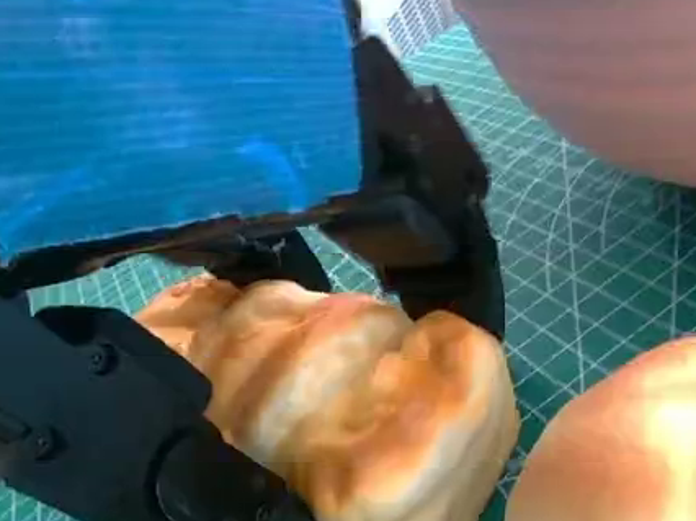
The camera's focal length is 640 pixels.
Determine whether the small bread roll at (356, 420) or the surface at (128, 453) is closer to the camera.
It's the surface at (128, 453).
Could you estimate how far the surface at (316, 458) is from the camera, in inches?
Around 4.8 inches.
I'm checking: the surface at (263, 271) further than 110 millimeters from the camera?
yep
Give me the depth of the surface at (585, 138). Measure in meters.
Its depth is about 0.172 meters.
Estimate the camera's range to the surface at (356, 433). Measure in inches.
4.8 inches.
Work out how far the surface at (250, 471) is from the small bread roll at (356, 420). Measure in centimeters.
3.2 centimeters or so.
